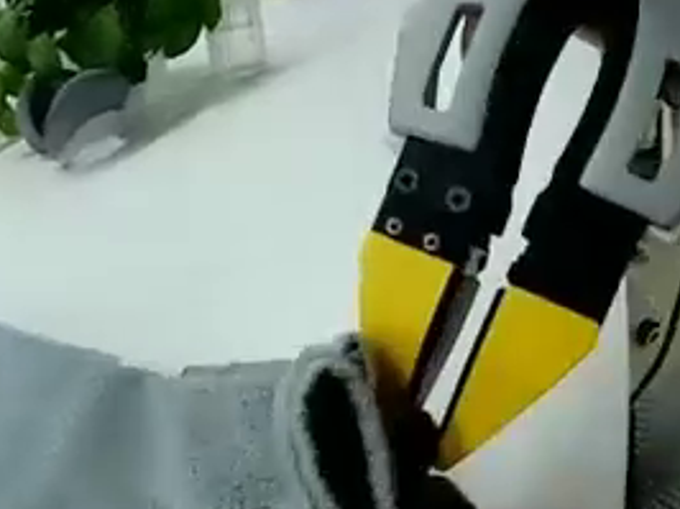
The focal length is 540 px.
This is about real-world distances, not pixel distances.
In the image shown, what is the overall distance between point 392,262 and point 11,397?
222mm

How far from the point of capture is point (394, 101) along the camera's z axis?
0.120 metres

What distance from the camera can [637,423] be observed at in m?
0.182

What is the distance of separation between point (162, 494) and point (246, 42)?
0.635 meters

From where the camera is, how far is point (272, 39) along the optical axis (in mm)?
871

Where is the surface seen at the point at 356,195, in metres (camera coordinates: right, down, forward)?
(0.010, -0.038, 0.347)

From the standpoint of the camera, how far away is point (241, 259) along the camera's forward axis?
11.89 inches

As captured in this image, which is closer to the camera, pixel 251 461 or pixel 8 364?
pixel 251 461

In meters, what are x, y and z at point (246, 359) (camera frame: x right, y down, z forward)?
(-0.042, 0.045, 0.233)

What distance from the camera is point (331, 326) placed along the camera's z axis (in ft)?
0.803

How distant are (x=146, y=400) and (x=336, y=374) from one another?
146 millimetres

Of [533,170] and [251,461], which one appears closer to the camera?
[251,461]

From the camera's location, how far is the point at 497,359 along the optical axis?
0.105 metres

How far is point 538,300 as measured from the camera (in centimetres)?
10.1

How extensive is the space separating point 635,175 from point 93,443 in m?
0.216

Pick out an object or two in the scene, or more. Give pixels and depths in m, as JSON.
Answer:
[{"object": "white table", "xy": [205, 216], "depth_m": 0.353}, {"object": "potted plant", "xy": [88, 1], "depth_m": 0.490}, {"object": "grey towel", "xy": [1, 497], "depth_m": 0.179}]

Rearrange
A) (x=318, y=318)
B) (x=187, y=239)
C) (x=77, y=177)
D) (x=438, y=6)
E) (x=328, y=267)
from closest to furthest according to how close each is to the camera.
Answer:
(x=438, y=6) < (x=318, y=318) < (x=328, y=267) < (x=187, y=239) < (x=77, y=177)

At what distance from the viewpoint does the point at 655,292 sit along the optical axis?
1.343 meters
